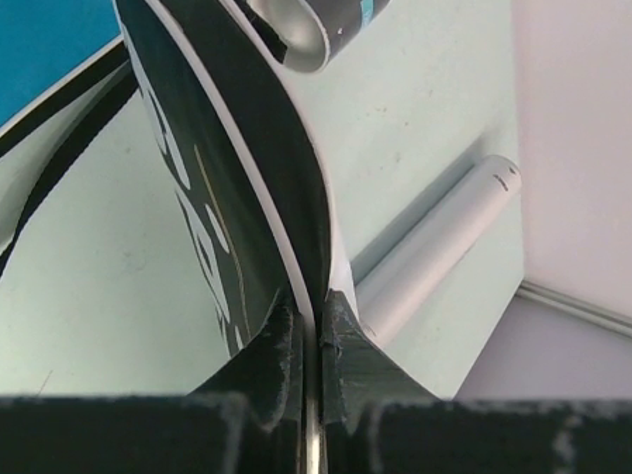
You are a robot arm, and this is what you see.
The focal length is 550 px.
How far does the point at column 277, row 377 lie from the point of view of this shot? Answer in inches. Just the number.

3.5

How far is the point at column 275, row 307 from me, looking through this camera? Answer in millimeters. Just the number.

132

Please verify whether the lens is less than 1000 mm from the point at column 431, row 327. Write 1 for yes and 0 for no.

1

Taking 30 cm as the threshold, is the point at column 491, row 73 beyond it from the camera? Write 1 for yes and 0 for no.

1

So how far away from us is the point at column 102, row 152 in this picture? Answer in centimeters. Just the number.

31.7

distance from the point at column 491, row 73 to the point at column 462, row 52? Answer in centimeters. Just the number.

9.4

